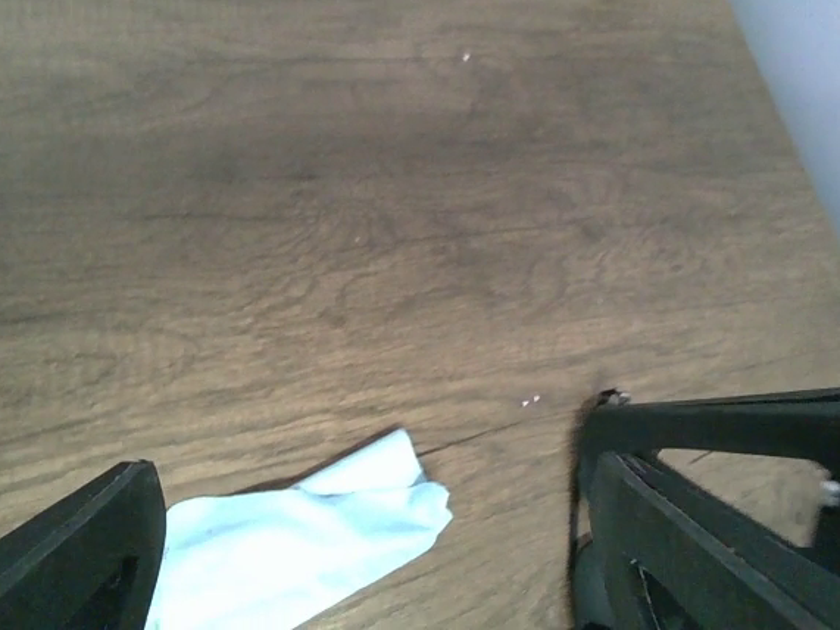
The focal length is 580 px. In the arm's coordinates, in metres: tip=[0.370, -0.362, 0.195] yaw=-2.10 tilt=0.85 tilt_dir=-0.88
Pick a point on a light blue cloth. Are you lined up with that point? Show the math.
Light blue cloth: pixel (256, 560)
Where the gripper would land if lowered vertically: (231, 493)
Gap right in the picture ≈ 0.011 m
Gap up in the picture ≈ -0.027 m
Picture right, in the arm's axes = (cos(yaw), sin(yaw)) = (cos(-2.10), sin(-2.10)) = (-0.505, -0.863)
Picture up, in the arm's axes = (-sin(yaw), cos(yaw)) = (0.863, -0.505)
Move = gap right × picture right + gap up × picture up = 0.011 × (-0.505, -0.863) + (-0.027) × (0.863, -0.505) = (-0.029, 0.004) m
Goal = tip + move = (0.370, -0.362) + (-0.029, 0.004) = (0.341, -0.358) m
Distance to move = √((-0.029)² + 0.004²) = 0.029 m
Lined up (within 0.02 m)? 0.029 ≥ 0.02, so no
